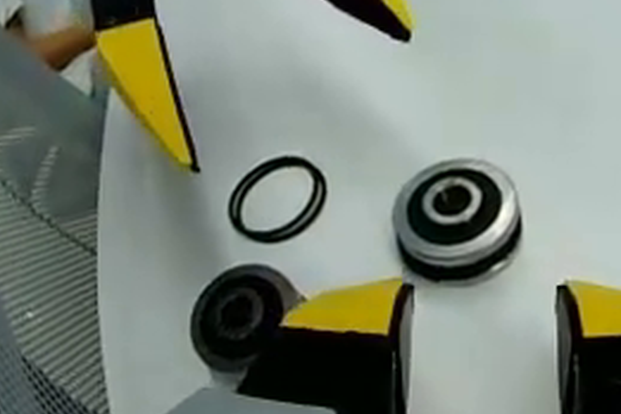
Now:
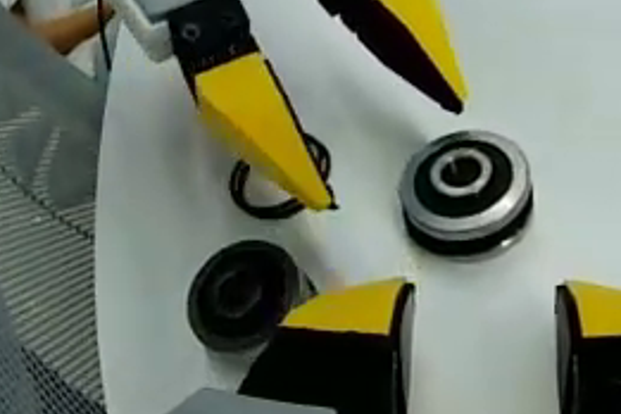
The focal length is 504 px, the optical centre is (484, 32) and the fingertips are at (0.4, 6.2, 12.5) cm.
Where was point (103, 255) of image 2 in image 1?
[105, 267]
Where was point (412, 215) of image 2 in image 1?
[406, 243]
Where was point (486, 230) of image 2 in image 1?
[477, 256]
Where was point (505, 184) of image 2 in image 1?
[495, 211]
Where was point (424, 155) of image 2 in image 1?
[415, 184]
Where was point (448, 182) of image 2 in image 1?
[440, 210]
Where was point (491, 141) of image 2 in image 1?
[479, 169]
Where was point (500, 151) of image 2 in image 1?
[489, 178]
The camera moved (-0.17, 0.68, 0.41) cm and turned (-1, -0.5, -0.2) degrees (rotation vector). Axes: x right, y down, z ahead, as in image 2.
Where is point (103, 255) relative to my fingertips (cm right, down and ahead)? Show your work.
In image 1: (105, 267)
Lens distortion: too large to triangulate
Estimated depth ≈ 15.5 cm
Right of the camera ≈ -16.4 cm
Down from the camera ≈ 9.6 cm
Offset = (right, down, depth) − fingertips = (-16.4, 9.6, 15.5) − (0.4, 6.2, 12.5) = (-16.8, 3.4, 3.0) cm
Between the fingers? no
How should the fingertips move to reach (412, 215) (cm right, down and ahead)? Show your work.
In image 1: (406, 243)
Lens distortion: too large to triangulate
Estimated depth ≈ 14.4 cm
Right of the camera ≈ -2.2 cm
Down from the camera ≈ 5.5 cm
Offset = (right, down, depth) − fingertips = (-2.2, 5.5, 14.4) − (0.4, 6.2, 12.5) = (-2.6, -0.7, 1.9) cm
Between the fingers? no
